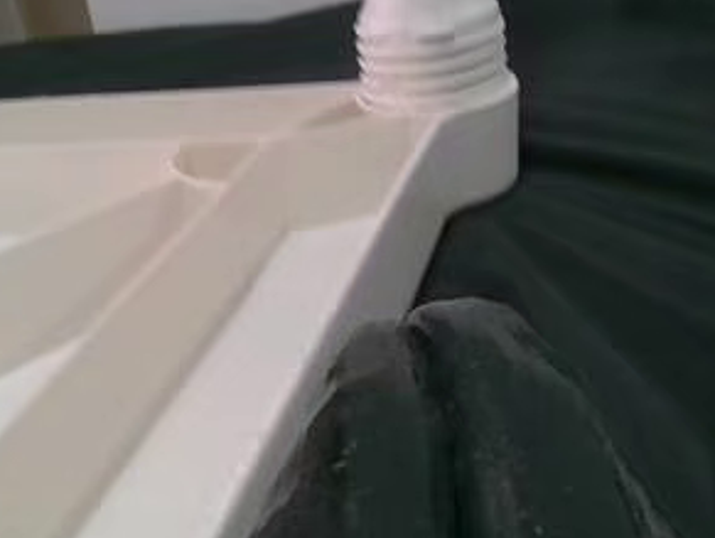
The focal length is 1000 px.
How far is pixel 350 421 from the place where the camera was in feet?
0.236

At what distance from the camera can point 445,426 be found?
71 mm

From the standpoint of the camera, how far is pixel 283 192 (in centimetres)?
30.2

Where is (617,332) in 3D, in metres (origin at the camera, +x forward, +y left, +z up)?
(0.263, -0.069, -0.017)

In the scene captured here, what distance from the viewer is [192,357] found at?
0.789 ft

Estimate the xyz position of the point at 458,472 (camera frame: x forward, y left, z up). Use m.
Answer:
(0.067, -0.007, -0.014)

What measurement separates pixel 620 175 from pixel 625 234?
0.175 feet

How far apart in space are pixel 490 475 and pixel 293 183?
0.244 meters

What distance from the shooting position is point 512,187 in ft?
1.166

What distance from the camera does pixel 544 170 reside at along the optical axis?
1.223 feet

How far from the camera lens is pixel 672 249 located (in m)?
0.303

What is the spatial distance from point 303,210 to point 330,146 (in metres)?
0.022

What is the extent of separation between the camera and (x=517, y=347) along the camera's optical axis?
0.262 ft

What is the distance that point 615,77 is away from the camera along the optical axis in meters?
0.458

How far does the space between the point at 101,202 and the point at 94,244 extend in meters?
0.056

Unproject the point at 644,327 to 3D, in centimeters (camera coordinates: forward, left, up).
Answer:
(26.2, -7.6, -1.6)

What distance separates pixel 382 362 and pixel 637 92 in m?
0.387
